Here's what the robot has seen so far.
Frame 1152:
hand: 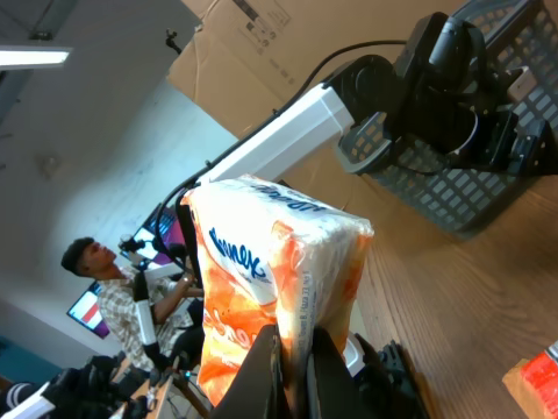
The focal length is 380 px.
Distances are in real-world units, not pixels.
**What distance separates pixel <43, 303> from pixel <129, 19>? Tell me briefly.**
The Euclidean distance from pixel <43, 303> to pixel <129, 19> measures 3.18 m.

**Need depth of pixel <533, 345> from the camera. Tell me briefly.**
From the lens, pixel <533, 345> is about 0.49 m away.

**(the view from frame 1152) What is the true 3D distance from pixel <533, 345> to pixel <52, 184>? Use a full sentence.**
In the real scene, pixel <533, 345> and pixel <52, 184> are separated by 4.22 m, point to point.

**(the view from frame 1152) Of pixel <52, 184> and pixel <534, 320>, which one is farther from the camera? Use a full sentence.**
When pixel <534, 320> and pixel <52, 184> are compared by camera distance, the farther is pixel <52, 184>.

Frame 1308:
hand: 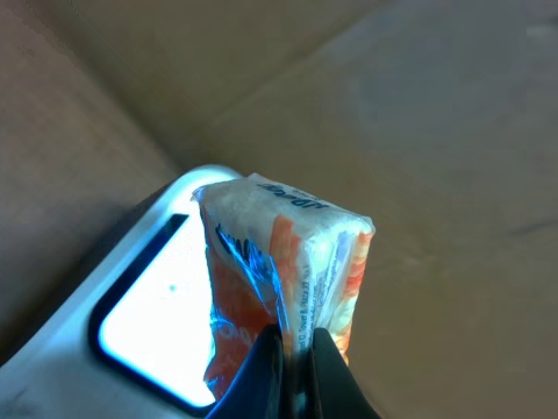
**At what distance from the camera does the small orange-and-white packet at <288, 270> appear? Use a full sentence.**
From the lens, the small orange-and-white packet at <288, 270> is about 0.08 m away.

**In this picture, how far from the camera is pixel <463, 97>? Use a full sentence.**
The distance between the camera and pixel <463, 97> comes out to 0.18 m.

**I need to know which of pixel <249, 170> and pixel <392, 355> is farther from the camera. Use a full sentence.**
Out of pixel <249, 170> and pixel <392, 355>, the one further from the camera is pixel <392, 355>.

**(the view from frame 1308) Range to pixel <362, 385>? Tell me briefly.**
Along the camera's viewing axis, pixel <362, 385> is 0.35 m out.

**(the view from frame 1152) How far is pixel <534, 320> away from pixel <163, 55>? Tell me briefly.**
Pixel <534, 320> and pixel <163, 55> sit about 3.48 m from each other.

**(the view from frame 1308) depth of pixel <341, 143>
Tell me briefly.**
Measured from the camera, pixel <341, 143> is 0.22 m away.

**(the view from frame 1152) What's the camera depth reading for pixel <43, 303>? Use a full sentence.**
From where the picture was taken, pixel <43, 303> is about 4.33 m away.

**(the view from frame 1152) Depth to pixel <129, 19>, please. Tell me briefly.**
Pixel <129, 19> sits 3.20 m from the camera.

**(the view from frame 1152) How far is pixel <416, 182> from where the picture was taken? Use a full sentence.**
From the look of it, pixel <416, 182> is 0.65 m from the camera.

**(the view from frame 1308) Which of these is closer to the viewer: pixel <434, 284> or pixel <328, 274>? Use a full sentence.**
From the camera's viewpoint, the closer of pixel <434, 284> and pixel <328, 274> is pixel <328, 274>.

